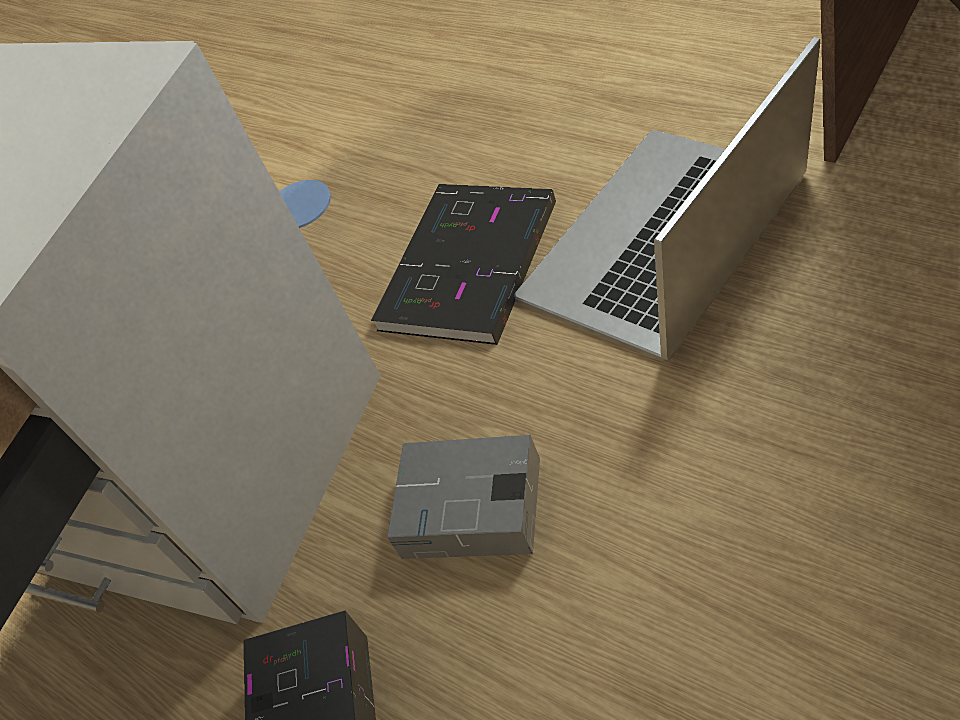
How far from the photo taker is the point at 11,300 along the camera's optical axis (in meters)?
0.747

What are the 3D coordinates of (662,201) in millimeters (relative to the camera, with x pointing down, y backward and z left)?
(-192, -1282, -221)

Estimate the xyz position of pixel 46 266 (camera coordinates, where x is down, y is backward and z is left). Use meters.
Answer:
(-0.068, -0.772, 0.317)

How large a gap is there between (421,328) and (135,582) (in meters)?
0.426

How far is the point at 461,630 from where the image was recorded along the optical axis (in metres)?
1.014

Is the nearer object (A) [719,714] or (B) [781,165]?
(A) [719,714]

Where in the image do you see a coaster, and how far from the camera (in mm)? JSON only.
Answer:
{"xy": [306, 200], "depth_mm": 1478}

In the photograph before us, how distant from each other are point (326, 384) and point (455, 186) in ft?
1.245

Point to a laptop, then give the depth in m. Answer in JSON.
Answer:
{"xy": [697, 240], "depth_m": 1.055}

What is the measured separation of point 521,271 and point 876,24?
1.678 ft

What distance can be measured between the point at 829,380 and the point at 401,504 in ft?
1.488

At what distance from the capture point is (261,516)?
3.460ft

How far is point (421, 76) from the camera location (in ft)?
5.239

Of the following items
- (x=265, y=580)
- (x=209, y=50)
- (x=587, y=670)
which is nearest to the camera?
(x=587, y=670)

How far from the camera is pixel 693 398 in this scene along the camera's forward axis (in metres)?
1.108

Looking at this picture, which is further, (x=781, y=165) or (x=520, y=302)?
(x=520, y=302)

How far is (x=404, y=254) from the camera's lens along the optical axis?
1.331m

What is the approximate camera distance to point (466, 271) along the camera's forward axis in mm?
1283

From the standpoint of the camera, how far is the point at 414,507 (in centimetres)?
105.9
